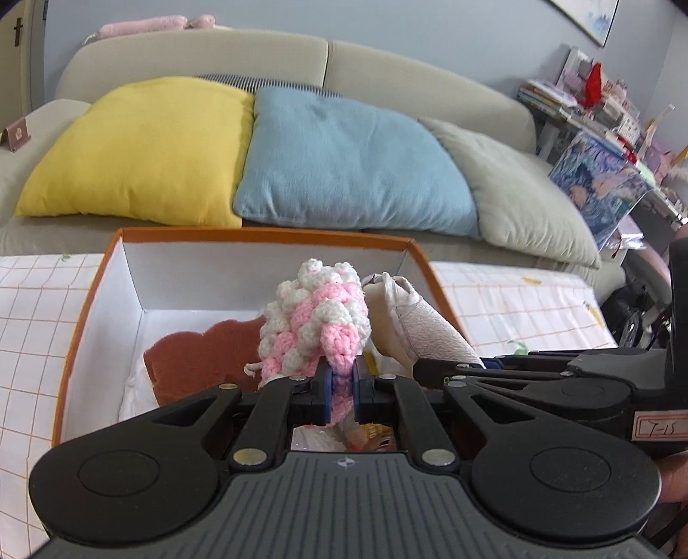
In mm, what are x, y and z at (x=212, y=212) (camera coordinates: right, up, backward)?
(-175, 99, -389)

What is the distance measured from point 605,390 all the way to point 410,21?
4.361 ft

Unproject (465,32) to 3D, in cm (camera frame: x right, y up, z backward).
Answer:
(48.9, 103.9, -93.2)

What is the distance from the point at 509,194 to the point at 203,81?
0.68 m

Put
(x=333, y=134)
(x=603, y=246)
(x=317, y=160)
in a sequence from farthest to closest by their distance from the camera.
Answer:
(x=603, y=246), (x=333, y=134), (x=317, y=160)

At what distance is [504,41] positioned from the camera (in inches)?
37.78

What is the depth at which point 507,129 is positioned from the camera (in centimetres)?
109.1

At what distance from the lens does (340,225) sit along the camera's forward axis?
45.8 cm

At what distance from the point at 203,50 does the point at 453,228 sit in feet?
3.05

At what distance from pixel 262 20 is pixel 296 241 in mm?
1067

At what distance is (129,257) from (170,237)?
0.165ft

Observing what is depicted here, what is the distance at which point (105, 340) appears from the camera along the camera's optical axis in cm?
20.3

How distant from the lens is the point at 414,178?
47.6cm

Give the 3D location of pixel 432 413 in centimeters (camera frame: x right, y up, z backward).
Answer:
(2.3, -3.3, -7.9)

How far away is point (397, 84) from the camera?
0.93m

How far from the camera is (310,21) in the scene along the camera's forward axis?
2.784 feet

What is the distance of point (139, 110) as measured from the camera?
406 millimetres

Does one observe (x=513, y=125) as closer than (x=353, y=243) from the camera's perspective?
No

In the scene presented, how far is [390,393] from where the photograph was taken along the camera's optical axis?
0.10 m

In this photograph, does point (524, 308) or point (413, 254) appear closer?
point (413, 254)

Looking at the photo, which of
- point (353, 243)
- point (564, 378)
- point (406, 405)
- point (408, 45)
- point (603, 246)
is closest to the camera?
point (406, 405)

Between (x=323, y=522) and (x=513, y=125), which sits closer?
(x=323, y=522)

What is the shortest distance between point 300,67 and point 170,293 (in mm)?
878
